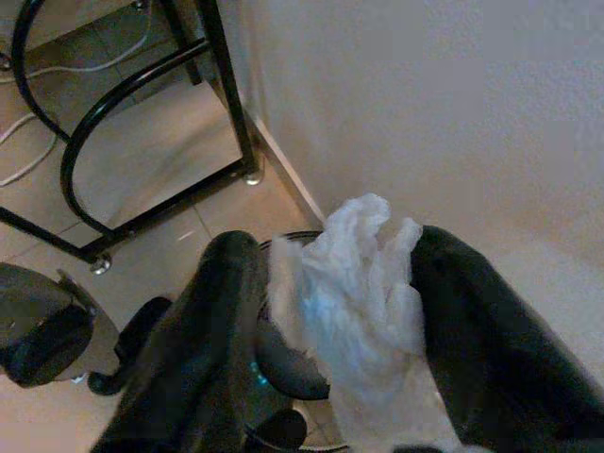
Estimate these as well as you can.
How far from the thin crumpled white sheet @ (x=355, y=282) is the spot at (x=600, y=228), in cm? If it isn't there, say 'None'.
15.9 centimeters
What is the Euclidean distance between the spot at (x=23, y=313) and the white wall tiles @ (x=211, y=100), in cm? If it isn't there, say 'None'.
None
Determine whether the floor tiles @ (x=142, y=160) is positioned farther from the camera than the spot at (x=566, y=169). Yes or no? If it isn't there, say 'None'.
yes
